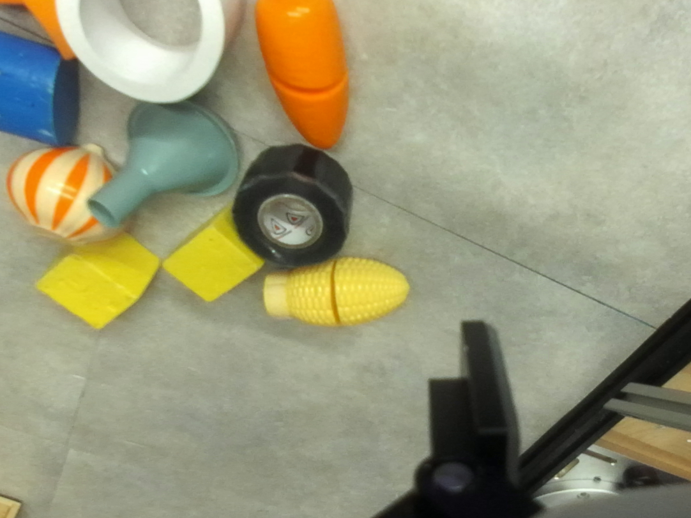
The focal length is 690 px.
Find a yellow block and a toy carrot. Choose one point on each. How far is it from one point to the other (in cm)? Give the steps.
Yellow block: at (99, 279), depth ≈ 36.7 cm
Toy carrot: at (308, 51), depth ≈ 27.7 cm
Offset across the image ≈ 15.4 cm
Depth offset = 36.7 − 27.7 = 9.0 cm
Distance = √(offset across the image² + depth offset²) = √(15.4² + 9.0²) = 17.8 cm
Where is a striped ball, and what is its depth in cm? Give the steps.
Location: (56, 175)
Edge pixels: (55, 147), (67, 241)
Size in pixels = √((67 − 55)² + (241 − 147)²) = 95 px
True size ≈ 4.2 cm
Depth = focal length × true size ÷ size in pixels = 690 × 4.2 ÷ 95 = 30.5 cm
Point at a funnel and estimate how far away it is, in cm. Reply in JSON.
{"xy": [184, 159], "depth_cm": 32.3}
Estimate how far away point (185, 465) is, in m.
0.527
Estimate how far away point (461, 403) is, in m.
0.130
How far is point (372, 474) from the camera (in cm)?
52.9
